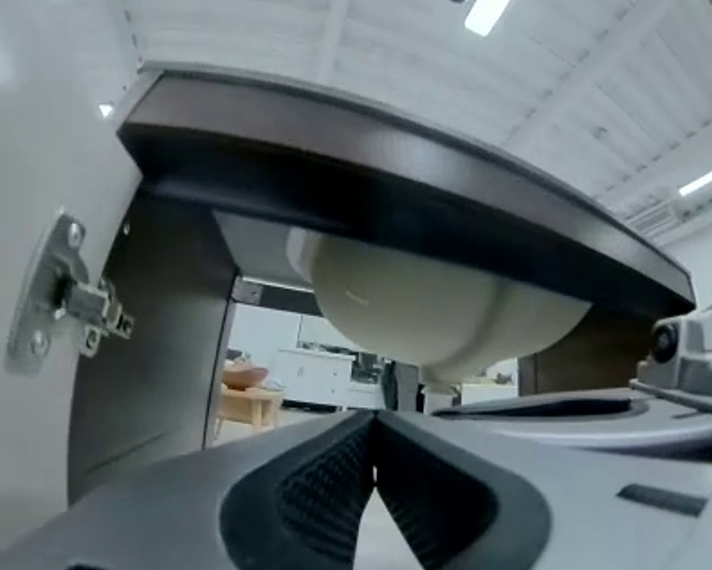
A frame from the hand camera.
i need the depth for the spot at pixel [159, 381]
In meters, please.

About 0.246 m from the camera.

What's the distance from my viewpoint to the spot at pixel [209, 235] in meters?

Roughly 0.339 m from the viewpoint.

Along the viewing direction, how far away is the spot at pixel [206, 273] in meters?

Depth: 0.353 m.

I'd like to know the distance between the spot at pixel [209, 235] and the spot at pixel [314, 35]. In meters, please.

Around 2.335 m, point to point.

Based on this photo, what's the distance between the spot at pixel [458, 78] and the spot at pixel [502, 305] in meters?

Estimated: 2.511 m.

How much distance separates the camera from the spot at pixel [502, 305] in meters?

Roughly 0.275 m from the viewpoint.

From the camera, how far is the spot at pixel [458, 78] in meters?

It's about 1.892 m away.

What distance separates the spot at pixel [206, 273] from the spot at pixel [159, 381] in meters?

Roughly 0.160 m in a straight line.

